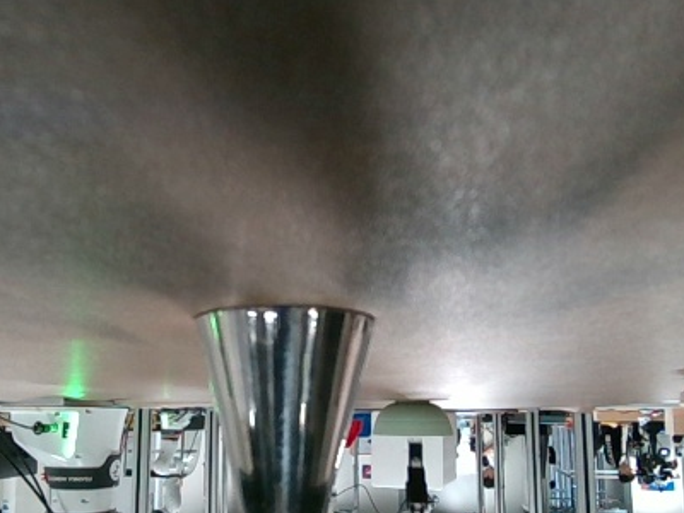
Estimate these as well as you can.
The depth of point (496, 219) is 7.7 centimeters.
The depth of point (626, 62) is 4.5 centimeters.
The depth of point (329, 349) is 13.4 centimeters.
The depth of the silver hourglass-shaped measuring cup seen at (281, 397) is 13.1 centimeters.
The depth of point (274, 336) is 13.1 centimeters.
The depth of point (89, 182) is 6.3 centimeters.
